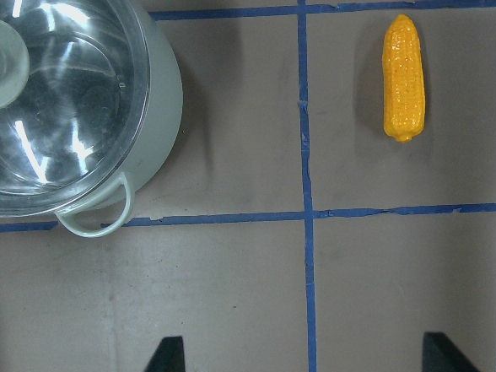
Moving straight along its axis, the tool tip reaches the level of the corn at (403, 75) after 27.6 cm.
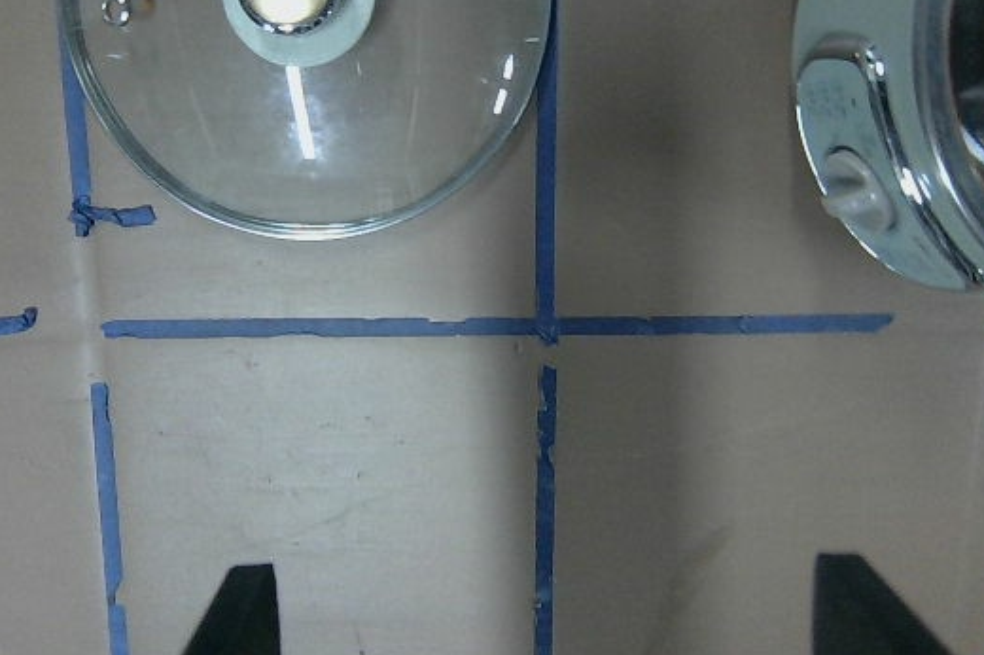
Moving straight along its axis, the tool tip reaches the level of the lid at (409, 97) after 29.7 cm.
